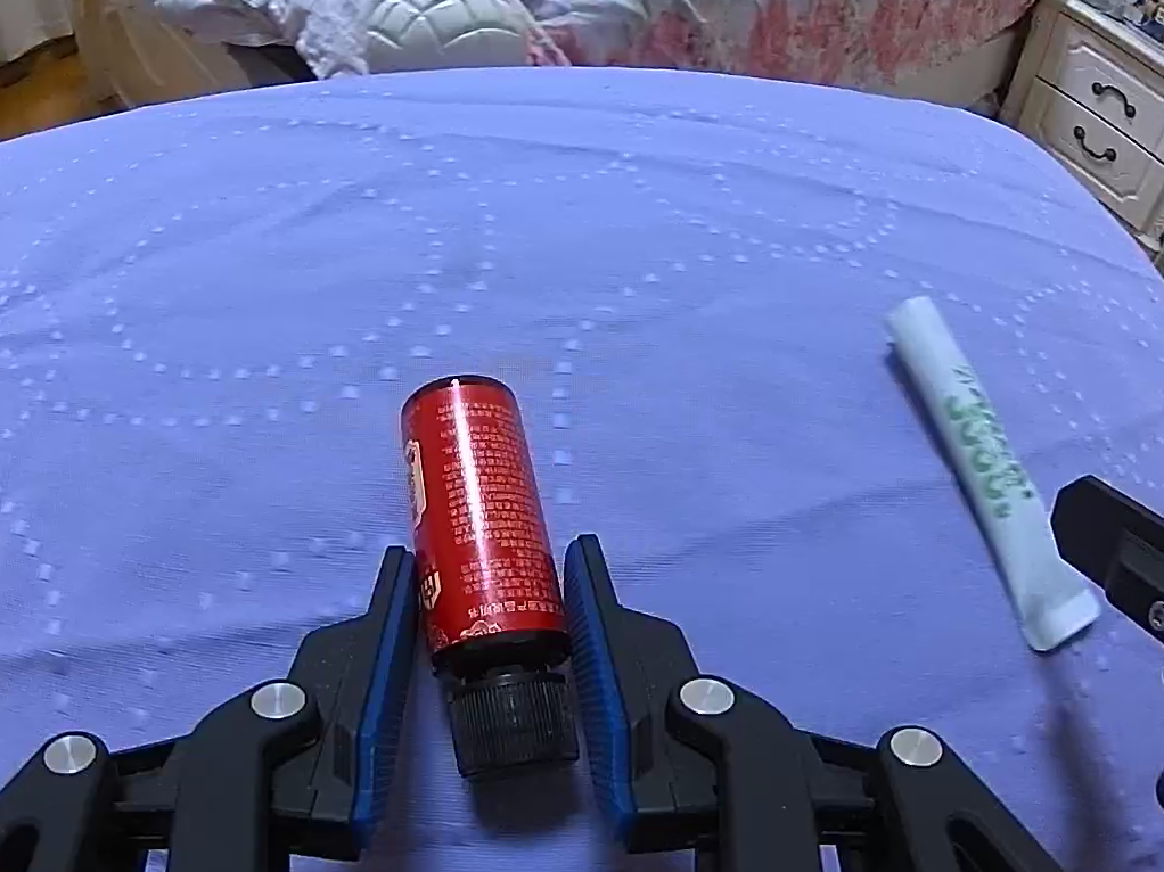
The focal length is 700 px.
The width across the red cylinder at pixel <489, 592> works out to 22 millimetres.
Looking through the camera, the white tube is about 117 millimetres away.
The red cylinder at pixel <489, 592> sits 104 millimetres from the camera.
